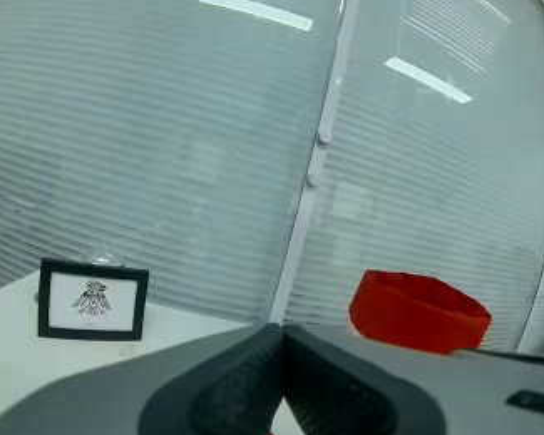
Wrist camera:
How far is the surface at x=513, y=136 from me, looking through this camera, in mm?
Depth: 619 mm.
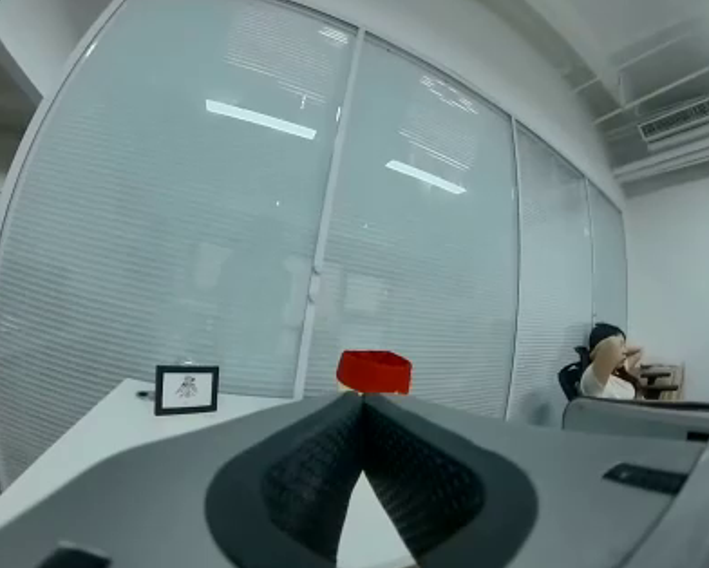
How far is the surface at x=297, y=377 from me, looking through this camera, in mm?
Depth: 824 mm.
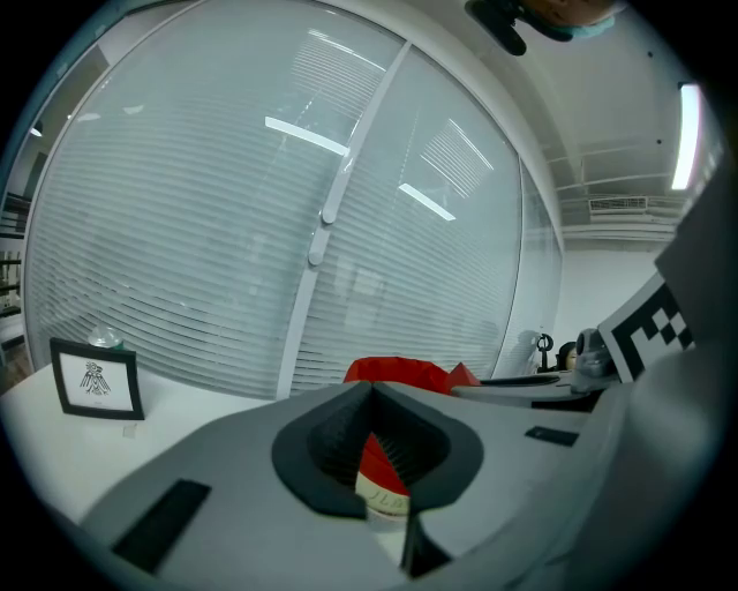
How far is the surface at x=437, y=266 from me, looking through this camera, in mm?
Depth: 533 mm.
